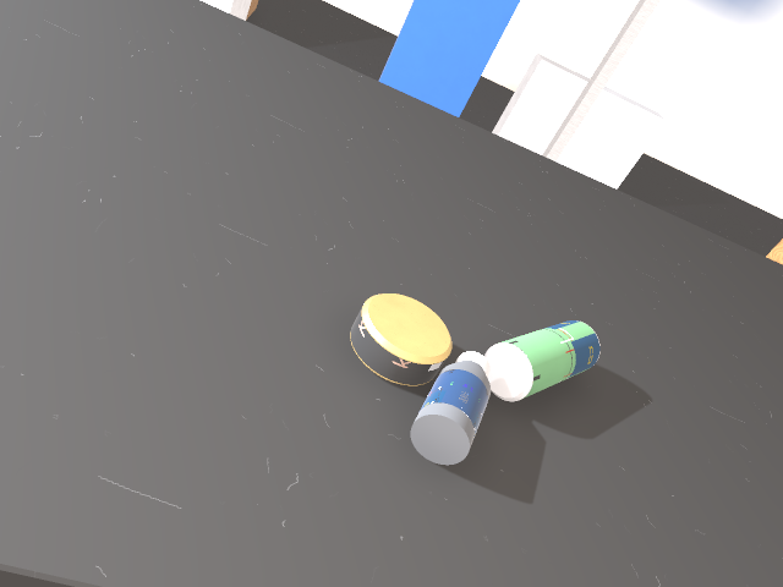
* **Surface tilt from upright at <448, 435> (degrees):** 0
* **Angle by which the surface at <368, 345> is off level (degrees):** 90
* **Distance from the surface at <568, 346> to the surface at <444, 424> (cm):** 19
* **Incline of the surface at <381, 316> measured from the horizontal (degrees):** 0
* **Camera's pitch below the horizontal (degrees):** 32
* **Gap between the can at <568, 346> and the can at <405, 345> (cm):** 4
